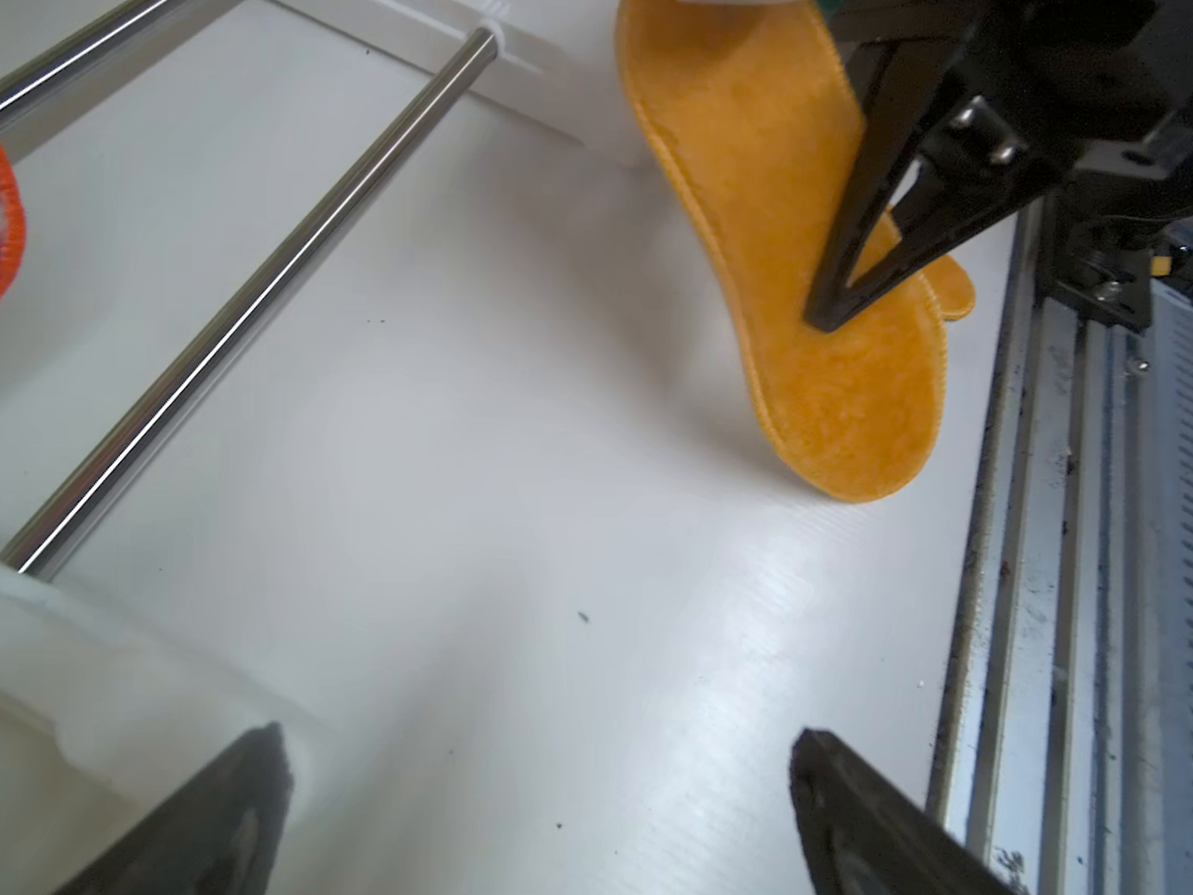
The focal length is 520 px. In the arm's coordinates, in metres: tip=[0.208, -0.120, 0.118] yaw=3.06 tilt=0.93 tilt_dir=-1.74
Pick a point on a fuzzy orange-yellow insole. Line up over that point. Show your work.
Fuzzy orange-yellow insole: pixel (732, 75)
Spot straight below the gripper: (506, 746)
Offset right in the image ≈ 0.064 m
Offset up in the image ≈ 0.187 m
Image right, in the arm's axes = (cos(yaw), sin(yaw)) = (cos(3.06), sin(3.06)) = (-0.997, 0.082)
Image up, in the arm's axes = (-sin(yaw), cos(yaw)) = (-0.082, -0.997)
Move = offset right * image right + offset up * image up = 0.064 * (-0.997, 0.082) + 0.187 * (-0.082, -0.997) = (-0.079, -0.181) m
New position = tip + move = (0.208, -0.120) + (-0.079, -0.181) = (0.129, -0.301) m
Distance to move = sqrt((-0.079)^2 + (-0.181)^2) = 0.197 m
Lined up before moving (within 0.02 m)? 0.197 >= 0.02, so no
